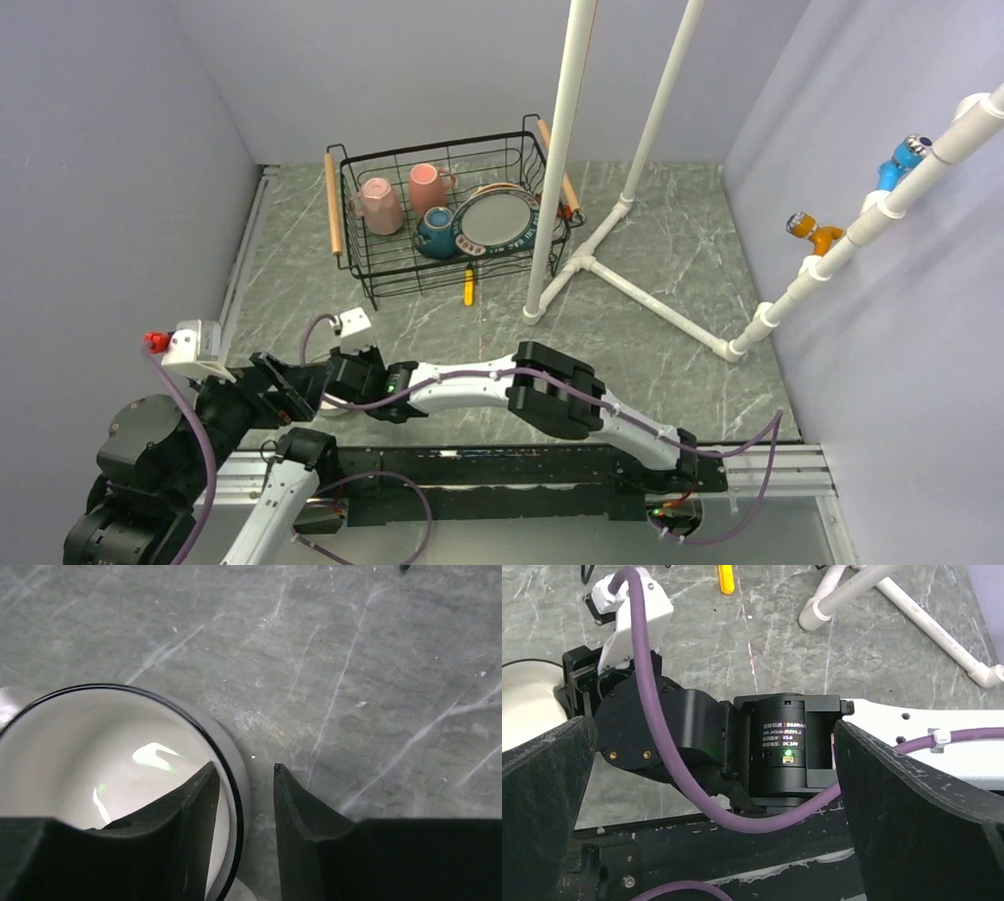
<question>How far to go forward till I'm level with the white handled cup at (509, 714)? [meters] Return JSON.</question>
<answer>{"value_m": 0.144}</answer>
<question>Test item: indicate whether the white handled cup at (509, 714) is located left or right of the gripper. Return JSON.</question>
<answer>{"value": "left"}</answer>
